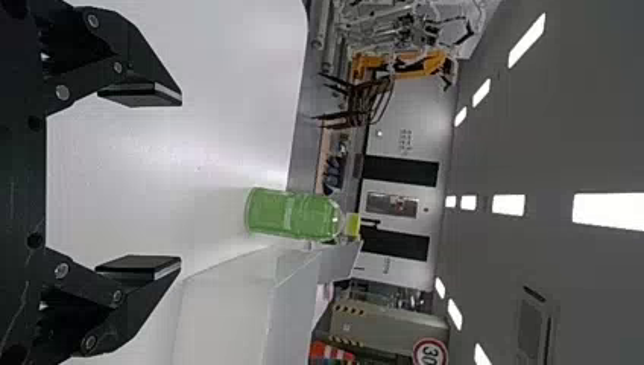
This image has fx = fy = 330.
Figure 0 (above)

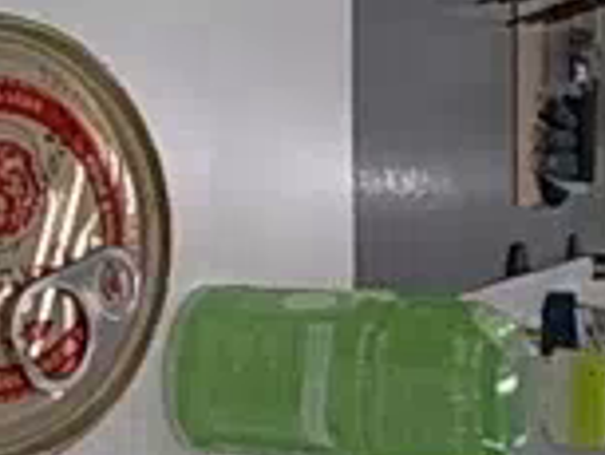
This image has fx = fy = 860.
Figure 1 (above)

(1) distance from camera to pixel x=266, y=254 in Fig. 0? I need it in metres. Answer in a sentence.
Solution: I'd say 0.47 metres.
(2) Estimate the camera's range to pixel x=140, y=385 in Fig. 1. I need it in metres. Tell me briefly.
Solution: About 0.30 metres.
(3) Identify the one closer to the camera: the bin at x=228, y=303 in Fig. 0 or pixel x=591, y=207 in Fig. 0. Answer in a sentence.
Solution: It looks like the bin at x=228, y=303 in Fig. 0 is nearer.
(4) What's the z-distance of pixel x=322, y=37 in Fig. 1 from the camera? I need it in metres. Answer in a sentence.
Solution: The depth is 0.43 metres.
